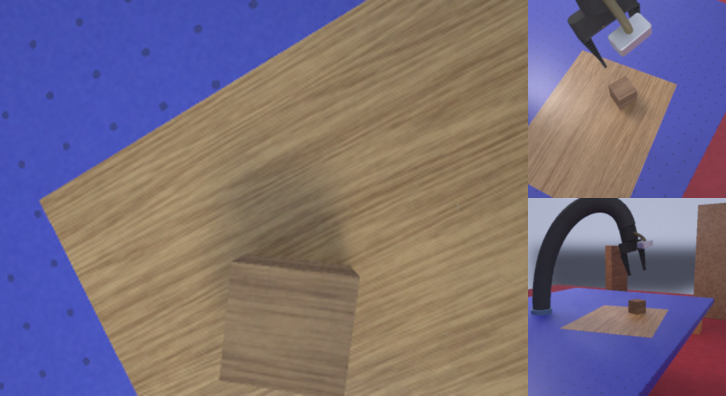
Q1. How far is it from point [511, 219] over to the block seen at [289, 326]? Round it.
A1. 13 cm.

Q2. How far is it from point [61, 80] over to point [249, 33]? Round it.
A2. 11 cm.

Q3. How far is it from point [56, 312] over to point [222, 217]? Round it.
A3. 12 cm.

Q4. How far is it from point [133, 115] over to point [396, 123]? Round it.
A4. 14 cm.

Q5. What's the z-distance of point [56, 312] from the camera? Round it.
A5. 29 cm.

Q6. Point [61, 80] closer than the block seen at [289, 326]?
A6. No.

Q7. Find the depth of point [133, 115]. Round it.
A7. 29 cm.

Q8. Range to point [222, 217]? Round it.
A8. 29 cm.

